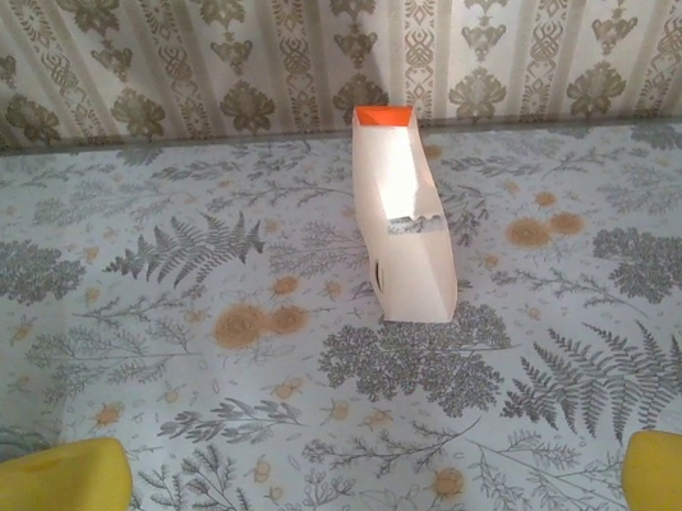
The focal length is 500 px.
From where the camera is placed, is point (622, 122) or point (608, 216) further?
point (622, 122)

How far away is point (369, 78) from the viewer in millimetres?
595

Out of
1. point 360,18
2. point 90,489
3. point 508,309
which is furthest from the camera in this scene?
point 360,18

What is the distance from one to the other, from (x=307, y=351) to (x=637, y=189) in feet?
1.23

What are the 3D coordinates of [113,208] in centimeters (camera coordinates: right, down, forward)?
(-25.0, -5.1, 56.2)

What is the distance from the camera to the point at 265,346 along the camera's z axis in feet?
1.37

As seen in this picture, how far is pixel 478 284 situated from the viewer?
1.437 feet

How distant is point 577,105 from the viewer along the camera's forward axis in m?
0.60

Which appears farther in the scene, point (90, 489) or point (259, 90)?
point (259, 90)

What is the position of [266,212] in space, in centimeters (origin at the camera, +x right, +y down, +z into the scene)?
(-7.8, -4.5, 53.2)

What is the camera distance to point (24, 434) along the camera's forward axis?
389 millimetres

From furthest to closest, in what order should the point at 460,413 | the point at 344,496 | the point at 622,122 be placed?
1. the point at 622,122
2. the point at 460,413
3. the point at 344,496

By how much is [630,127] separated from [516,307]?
31.2cm

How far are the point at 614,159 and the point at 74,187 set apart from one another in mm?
615

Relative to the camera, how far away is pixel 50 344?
1.463ft

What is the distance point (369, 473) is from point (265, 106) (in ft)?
1.50

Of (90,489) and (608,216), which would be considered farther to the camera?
(608,216)

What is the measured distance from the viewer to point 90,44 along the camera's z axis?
0.59 metres

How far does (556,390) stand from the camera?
36.3 cm

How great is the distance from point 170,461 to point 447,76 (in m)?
0.49

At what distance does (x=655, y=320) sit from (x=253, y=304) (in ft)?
1.12

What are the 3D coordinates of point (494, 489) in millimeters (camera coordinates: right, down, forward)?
(103, 157, 322)

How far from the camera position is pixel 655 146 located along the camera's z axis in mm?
540
